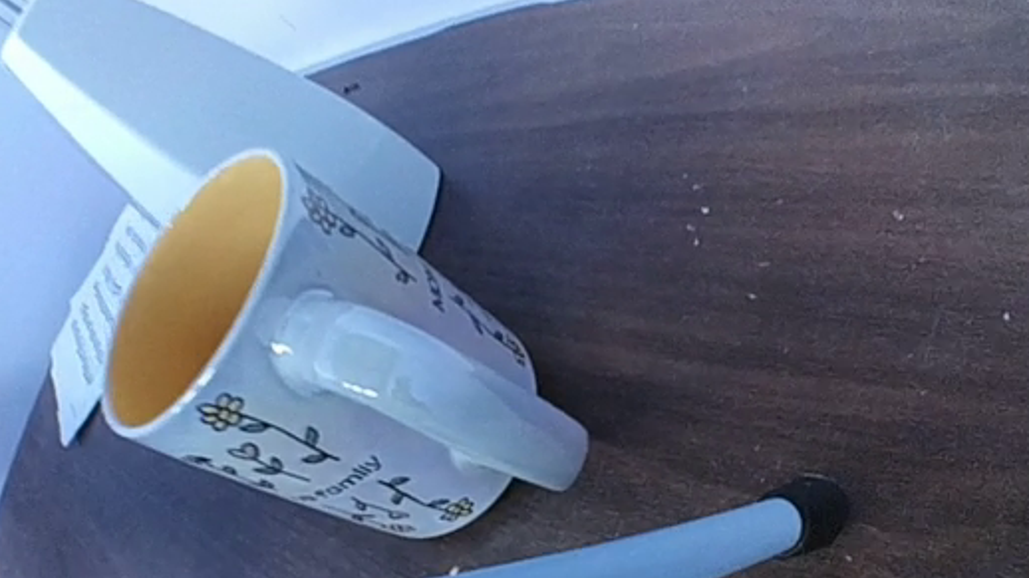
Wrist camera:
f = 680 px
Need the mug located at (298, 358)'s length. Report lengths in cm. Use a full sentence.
Measured end to end, the mug located at (298, 358) is approximately 13.7 cm.

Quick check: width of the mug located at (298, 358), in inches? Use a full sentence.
The mug located at (298, 358) is approximately 3.1 in in width.

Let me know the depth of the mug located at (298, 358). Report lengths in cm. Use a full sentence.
The depth of the mug located at (298, 358) is 14.2 cm.

